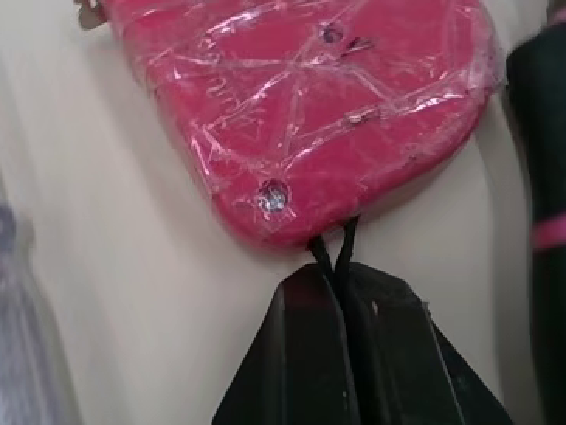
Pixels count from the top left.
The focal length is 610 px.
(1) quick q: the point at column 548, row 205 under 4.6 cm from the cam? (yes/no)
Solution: no
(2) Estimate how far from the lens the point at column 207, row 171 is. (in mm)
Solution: The depth is 91 mm.
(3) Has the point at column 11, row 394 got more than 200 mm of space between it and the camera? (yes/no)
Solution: no
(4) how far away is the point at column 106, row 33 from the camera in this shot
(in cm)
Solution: 11.3 cm.
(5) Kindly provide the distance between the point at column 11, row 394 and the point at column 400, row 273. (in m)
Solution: Approximately 0.061 m.
